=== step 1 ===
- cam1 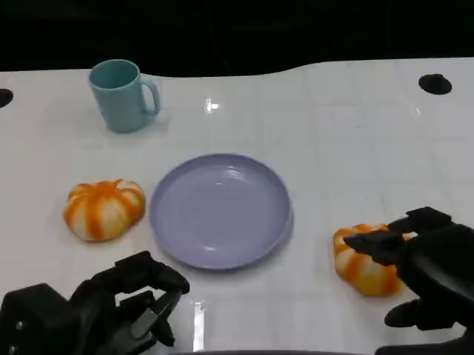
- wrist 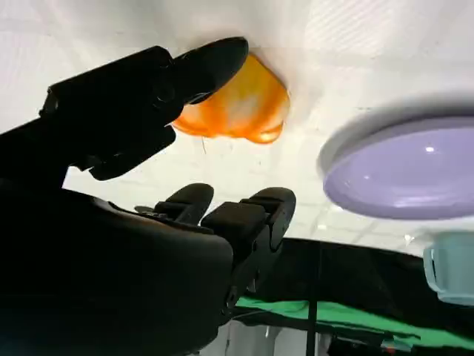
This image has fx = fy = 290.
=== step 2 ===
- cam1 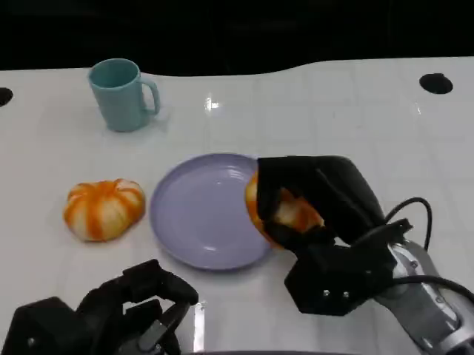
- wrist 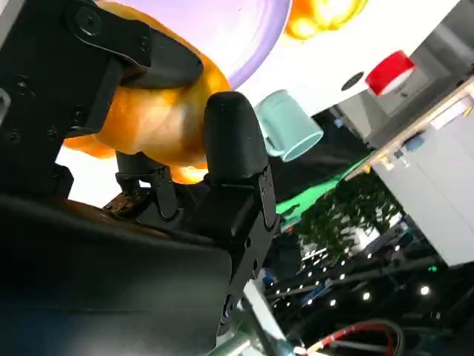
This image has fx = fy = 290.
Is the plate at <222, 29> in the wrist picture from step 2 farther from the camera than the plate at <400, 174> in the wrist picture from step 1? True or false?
false
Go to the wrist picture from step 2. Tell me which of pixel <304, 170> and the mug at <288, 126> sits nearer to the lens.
mug at <288, 126>
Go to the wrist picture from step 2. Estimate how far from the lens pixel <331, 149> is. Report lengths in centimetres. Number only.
108
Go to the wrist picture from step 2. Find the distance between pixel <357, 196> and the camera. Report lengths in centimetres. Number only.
404
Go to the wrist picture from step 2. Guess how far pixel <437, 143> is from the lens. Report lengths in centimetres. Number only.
186
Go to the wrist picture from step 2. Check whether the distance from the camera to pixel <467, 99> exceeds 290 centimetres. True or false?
false
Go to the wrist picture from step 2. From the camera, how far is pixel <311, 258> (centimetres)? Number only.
475
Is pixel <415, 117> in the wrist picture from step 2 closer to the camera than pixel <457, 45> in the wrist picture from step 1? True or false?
false
